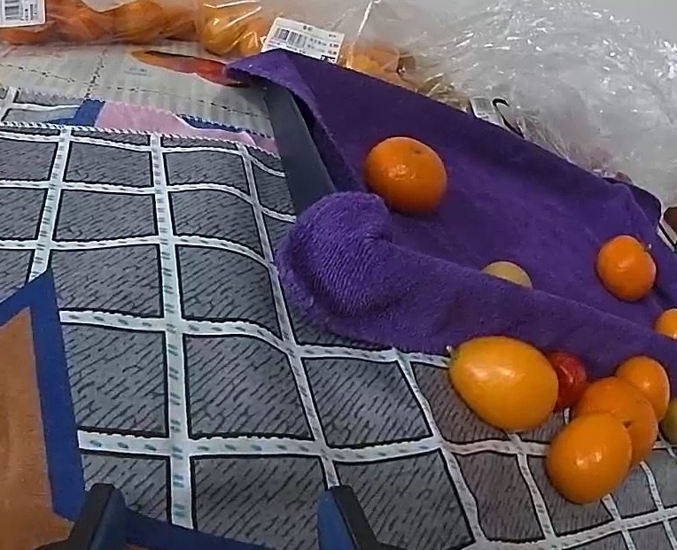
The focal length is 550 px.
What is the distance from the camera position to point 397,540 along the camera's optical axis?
135 mm

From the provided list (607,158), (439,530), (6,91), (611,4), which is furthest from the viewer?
(611,4)

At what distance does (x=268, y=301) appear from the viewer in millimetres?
182

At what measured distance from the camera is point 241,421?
0.455 feet

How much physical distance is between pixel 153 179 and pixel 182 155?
0.088ft

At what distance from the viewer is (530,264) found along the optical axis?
0.979 feet

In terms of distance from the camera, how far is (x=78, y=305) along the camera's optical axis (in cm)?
14.4

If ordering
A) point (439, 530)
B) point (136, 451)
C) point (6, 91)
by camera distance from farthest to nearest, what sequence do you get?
point (6, 91) > point (439, 530) > point (136, 451)

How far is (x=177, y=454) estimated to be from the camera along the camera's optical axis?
12.3 cm

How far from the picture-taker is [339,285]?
0.176 meters

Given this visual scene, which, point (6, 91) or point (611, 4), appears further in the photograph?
point (611, 4)

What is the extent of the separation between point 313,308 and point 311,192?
0.205 feet

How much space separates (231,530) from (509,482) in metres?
0.100

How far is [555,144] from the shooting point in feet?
1.490

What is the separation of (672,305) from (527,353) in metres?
0.264

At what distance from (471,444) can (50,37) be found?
1.109ft

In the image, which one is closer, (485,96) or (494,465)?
(494,465)

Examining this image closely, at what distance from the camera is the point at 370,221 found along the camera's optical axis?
0.573 feet

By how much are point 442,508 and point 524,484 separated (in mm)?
45

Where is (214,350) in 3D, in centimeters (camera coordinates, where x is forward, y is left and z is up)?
(15.1, 3.5, -2.1)

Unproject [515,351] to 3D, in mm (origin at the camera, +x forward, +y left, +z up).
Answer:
(184, -63, -24)

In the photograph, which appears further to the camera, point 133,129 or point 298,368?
point 133,129

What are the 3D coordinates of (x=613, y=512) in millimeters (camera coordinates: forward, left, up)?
(180, -113, -85)
